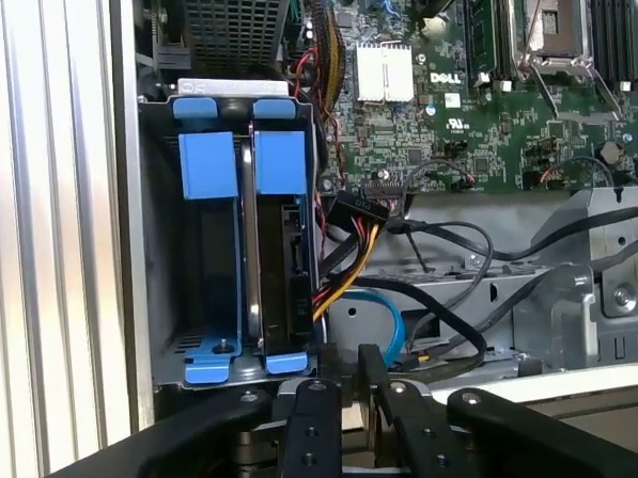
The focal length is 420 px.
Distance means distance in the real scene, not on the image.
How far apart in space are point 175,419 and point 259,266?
0.084 m

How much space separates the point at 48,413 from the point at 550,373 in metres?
0.325

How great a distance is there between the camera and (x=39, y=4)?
0.996 feet

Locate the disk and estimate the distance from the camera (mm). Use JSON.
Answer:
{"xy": [279, 256], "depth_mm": 179}

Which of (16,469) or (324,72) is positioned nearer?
(324,72)

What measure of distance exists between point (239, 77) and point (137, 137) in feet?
0.520

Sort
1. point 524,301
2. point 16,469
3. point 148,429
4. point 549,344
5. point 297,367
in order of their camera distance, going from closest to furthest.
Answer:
point 148,429 → point 297,367 → point 549,344 → point 524,301 → point 16,469

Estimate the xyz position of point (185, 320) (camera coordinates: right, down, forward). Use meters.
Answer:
(-0.092, 0.056, 0.290)

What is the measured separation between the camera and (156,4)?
18.1 centimetres

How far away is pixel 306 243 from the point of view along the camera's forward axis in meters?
0.181

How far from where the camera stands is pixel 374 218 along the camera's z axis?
0.175m

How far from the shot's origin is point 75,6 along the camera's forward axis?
1.013ft

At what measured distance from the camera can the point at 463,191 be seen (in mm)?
342

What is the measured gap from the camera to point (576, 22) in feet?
1.198

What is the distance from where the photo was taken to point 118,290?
311 millimetres

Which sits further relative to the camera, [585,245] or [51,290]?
[51,290]

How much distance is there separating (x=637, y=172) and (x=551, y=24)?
152mm

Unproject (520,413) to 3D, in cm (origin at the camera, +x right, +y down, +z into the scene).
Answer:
(4.9, 4.2, 10.0)
